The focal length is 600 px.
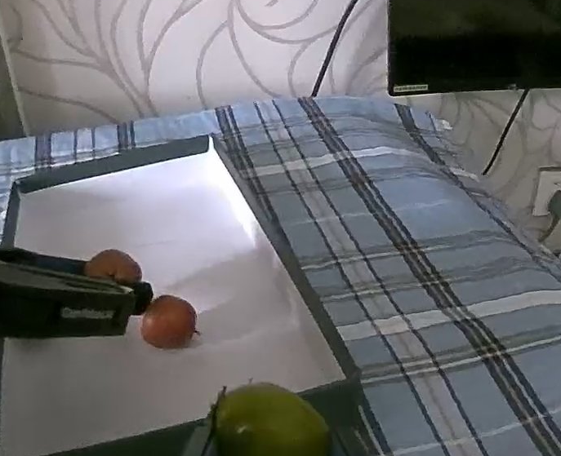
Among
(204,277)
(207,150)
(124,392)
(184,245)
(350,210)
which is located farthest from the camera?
(207,150)

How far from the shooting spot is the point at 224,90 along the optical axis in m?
0.763

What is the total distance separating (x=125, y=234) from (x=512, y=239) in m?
0.294

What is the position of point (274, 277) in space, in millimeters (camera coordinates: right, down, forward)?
(-4, 31, 385)

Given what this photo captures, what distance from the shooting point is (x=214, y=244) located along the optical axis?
43.2 centimetres

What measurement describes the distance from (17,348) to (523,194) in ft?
2.668

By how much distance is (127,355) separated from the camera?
1.110 ft

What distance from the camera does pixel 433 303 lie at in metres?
0.368

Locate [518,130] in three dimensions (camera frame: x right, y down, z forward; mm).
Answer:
(357, -152, 859)

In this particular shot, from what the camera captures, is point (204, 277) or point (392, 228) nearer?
point (204, 277)

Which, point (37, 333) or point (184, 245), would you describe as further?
point (184, 245)

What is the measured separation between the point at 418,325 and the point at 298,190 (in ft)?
0.607

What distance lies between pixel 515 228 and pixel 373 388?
0.790ft

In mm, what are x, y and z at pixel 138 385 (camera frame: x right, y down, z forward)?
(-78, 85, 318)

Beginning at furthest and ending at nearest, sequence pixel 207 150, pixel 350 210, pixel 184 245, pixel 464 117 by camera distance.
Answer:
pixel 464 117
pixel 207 150
pixel 350 210
pixel 184 245

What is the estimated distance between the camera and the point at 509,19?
683mm

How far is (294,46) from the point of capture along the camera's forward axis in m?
0.746

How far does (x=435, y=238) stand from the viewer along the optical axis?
0.431 m

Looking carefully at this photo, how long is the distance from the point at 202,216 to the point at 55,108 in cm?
37.8

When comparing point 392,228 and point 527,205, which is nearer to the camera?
point 392,228

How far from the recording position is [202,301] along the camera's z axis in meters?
0.377

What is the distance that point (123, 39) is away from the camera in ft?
2.305

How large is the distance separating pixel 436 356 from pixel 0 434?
23.3cm
